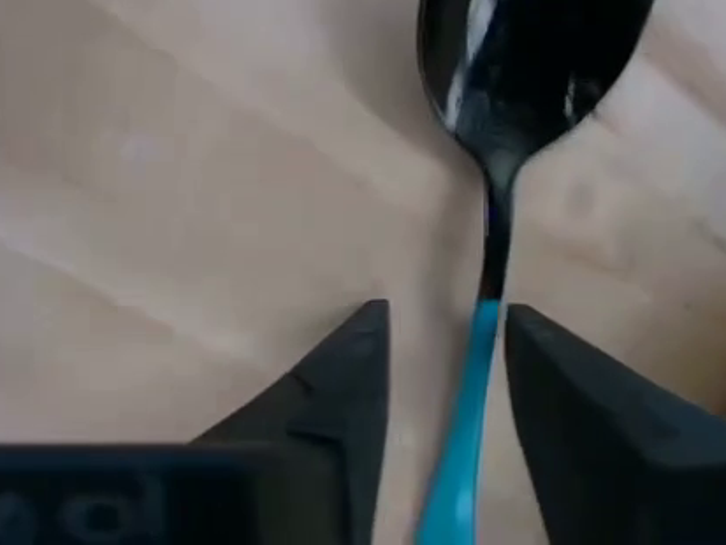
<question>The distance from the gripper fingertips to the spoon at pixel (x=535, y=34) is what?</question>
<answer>The fingertips are 5.6 centimeters from the spoon at pixel (x=535, y=34).</answer>
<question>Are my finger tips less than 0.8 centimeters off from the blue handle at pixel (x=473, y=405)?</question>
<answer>nope</answer>
